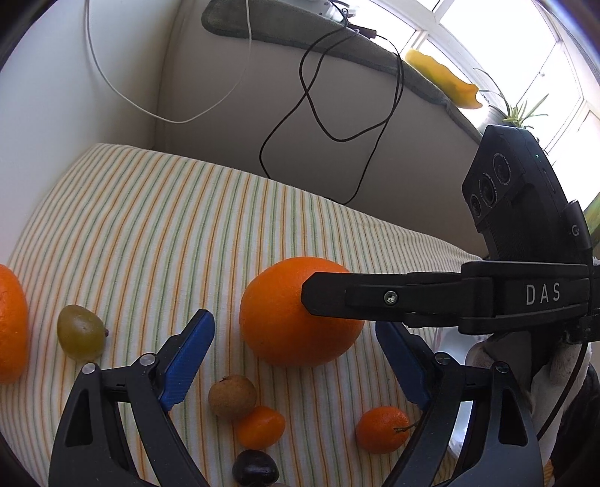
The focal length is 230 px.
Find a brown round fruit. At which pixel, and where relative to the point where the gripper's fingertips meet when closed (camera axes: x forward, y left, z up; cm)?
(232, 397), offset (-3.6, 3.1, -3.9)

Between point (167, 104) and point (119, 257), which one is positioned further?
point (167, 104)

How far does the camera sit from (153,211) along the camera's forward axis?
0.152 meters

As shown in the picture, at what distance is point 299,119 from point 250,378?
360 millimetres

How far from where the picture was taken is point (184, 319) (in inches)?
4.87

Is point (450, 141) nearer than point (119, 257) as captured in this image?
No

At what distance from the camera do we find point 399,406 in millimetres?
142

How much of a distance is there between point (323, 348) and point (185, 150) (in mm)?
407

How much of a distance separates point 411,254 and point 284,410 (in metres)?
0.227

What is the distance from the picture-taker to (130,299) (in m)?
0.114

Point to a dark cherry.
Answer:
(255,468)

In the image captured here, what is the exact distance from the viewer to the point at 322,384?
13.4 centimetres

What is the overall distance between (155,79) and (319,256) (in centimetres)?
36.3

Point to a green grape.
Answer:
(80, 332)

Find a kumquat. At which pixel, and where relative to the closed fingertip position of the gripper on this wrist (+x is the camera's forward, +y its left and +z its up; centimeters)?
[260, 427], offset (-3.8, 1.8, -5.8)

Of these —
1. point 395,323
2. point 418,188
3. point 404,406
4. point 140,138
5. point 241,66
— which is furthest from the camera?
point 418,188

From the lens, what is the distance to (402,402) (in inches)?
5.71

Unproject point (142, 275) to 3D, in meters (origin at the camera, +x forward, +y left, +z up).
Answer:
(0.125, 0.099, -0.017)

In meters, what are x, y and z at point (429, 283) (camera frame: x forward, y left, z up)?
(0.069, -0.046, -0.012)

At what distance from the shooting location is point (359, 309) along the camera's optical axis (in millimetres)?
82

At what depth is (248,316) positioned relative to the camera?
0.110 m
